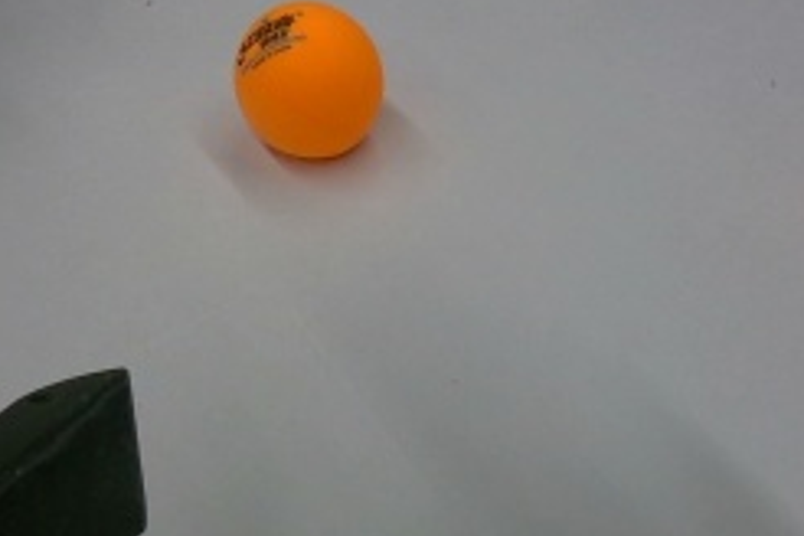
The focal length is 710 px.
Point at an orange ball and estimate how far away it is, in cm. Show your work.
Position in the image: (305, 70)
Endpoints: (236, 80), (384, 80)
Span in pixels = 384 − 236 = 148 px
True span ≈ 3.7 cm
Depth = focal length × true span ÷ span in pixels = 710 × 3.7 ÷ 148 = 17.8 cm
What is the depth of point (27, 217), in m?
0.184
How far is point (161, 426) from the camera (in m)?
0.154
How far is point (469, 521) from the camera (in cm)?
14.6
